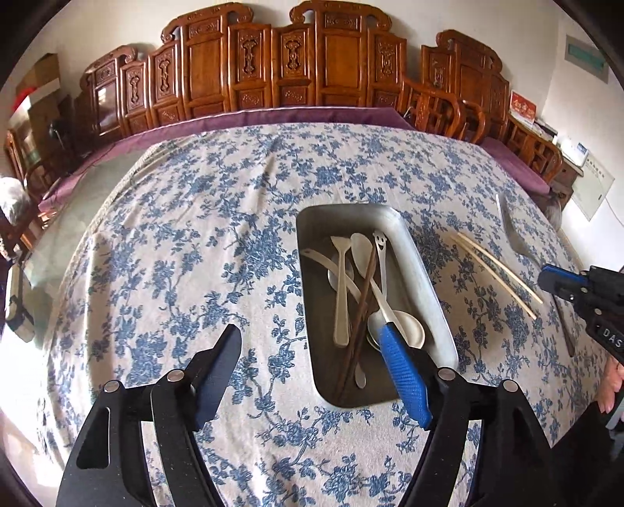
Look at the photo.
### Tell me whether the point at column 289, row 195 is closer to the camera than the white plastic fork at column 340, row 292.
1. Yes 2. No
2

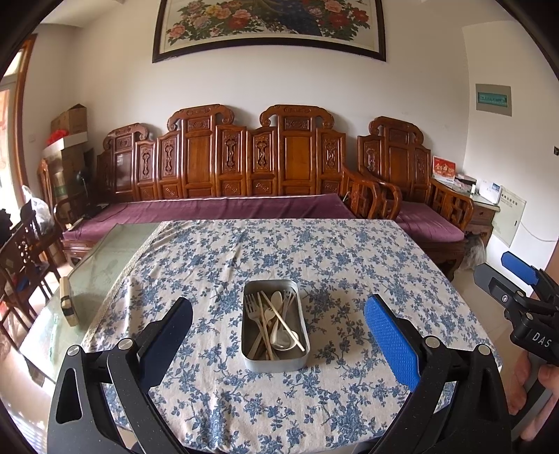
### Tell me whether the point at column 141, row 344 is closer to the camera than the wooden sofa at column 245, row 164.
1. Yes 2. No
1

